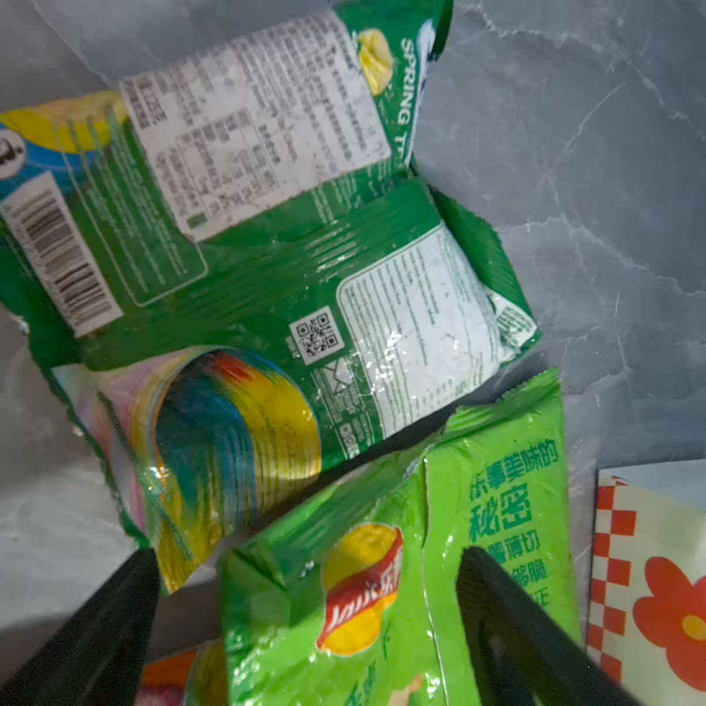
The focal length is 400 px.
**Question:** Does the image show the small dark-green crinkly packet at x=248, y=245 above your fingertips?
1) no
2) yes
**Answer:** 2)

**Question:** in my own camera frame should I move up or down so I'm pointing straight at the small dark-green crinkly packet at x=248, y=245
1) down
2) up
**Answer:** 2)

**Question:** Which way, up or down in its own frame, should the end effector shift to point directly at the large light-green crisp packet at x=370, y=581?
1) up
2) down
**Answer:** 2)

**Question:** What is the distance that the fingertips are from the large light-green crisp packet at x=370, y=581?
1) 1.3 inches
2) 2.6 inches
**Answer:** 1)

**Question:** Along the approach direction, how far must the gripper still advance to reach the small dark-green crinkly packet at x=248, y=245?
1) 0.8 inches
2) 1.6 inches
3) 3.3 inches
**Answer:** 2)

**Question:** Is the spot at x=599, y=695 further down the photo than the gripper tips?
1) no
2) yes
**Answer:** 2)

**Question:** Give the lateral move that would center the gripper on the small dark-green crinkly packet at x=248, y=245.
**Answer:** Left: 0.6 inches.

